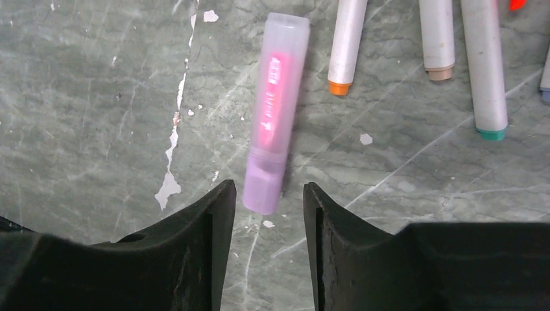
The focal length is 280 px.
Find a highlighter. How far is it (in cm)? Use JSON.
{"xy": [287, 27], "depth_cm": 13.5}
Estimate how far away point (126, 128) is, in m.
0.20
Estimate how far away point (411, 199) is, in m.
0.17
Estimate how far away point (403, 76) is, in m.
0.15
